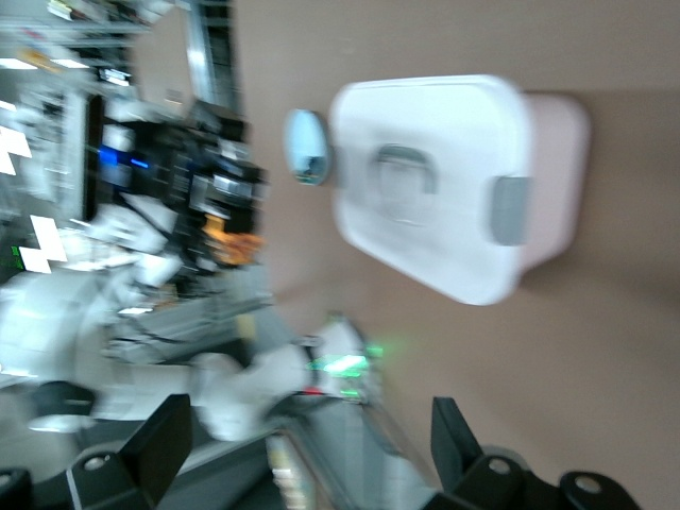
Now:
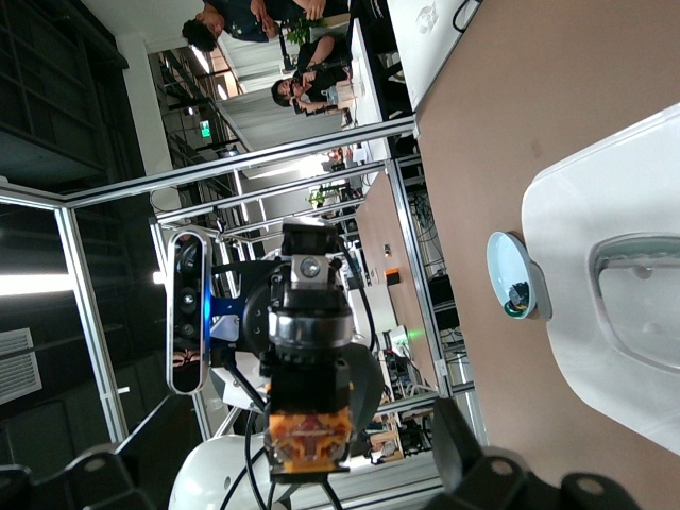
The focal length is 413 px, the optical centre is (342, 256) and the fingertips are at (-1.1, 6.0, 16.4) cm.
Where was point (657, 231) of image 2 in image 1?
[415, 146]
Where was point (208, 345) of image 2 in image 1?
[102, 186]
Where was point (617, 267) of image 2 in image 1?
[392, 162]
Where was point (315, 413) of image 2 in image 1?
[228, 233]
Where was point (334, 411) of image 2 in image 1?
[241, 232]
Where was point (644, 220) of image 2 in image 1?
[412, 139]
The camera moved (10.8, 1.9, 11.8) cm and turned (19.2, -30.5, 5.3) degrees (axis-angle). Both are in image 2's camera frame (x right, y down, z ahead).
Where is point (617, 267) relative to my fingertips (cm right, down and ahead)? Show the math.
In image 1: (392, 162)
Lens distortion: small, but there's too little parallax to triangulate reliably
Depth: about 30.8 cm
Right of the camera: about 20.8 cm
Down from the camera: about 0.8 cm
Offset = (right, down, depth) - fingertips = (20.8, 0.8, 30.8) - (-1.1, 6.0, 16.4) = (21.9, -5.2, 14.4) cm
Between the fingers? no
